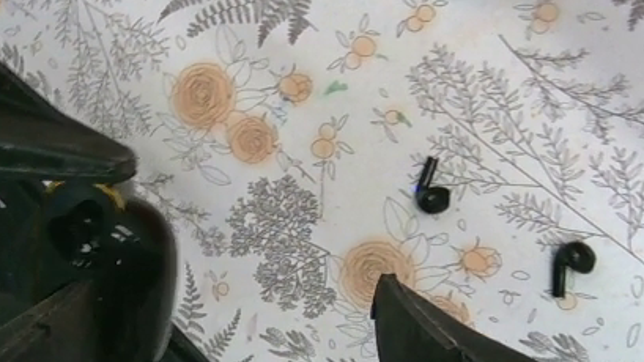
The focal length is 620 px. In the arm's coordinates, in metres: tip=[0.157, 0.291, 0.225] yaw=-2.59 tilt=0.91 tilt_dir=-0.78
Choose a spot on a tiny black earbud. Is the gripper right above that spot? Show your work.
Tiny black earbud: at (575, 255)
Spot straight below the gripper: (352, 250)
Error right in the picture ≈ 0.113 m
Error up in the picture ≈ 0.000 m
Picture right, in the arm's axes = (cos(yaw), sin(yaw)) = (cos(-2.59), sin(-2.59)) = (-0.852, -0.524)
Picture up, in the arm's axes = (-sin(yaw), cos(yaw)) = (0.524, -0.852)
Move = error right · picture right + error up · picture up = 0.113 · (-0.852, -0.524) + 0.000 · (0.524, -0.852) = (-0.096, -0.059) m
New position = tip + move = (0.157, 0.291) + (-0.096, -0.059) = (0.061, 0.232) m
Distance to move = √((-0.096)² + (-0.059)²) = 0.113 m
Lined up (within 0.02 m)? 0.113 ≥ 0.02, so no
